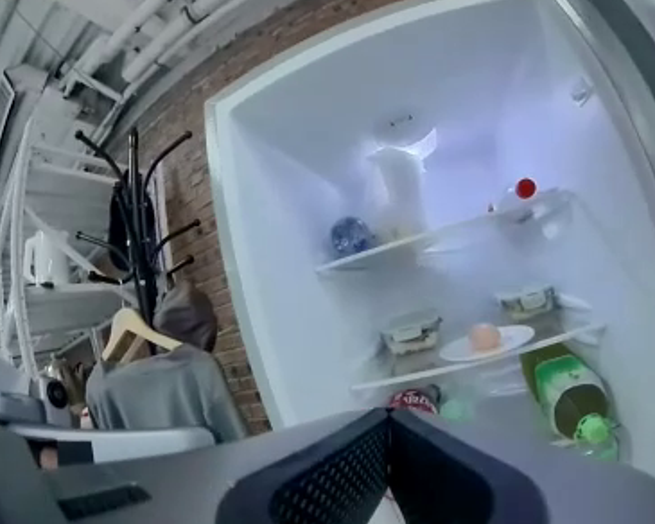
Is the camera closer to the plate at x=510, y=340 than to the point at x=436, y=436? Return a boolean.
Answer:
false
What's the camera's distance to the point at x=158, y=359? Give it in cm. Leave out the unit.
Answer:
54.2
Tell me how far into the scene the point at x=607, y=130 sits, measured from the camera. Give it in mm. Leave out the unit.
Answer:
173
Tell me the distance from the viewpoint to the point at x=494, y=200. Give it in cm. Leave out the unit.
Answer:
57.2
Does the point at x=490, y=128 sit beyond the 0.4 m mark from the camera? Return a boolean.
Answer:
true
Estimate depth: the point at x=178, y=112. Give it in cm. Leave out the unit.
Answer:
131.4
